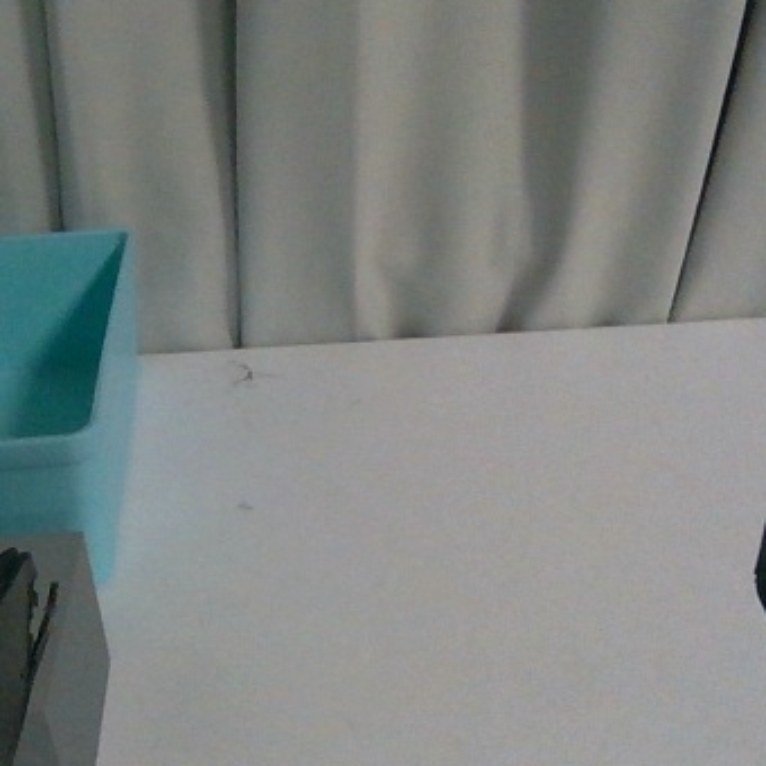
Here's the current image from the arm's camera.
Q: To get the rectangular-recess cube at 68,708 closer to the gripper, should someone slide it right or left in the camera image?
A: right
Q: On a round trip from its current spot to the rectangular-recess cube at 68,708 and back, does the gripper's return leg head left in the camera view?
A: no
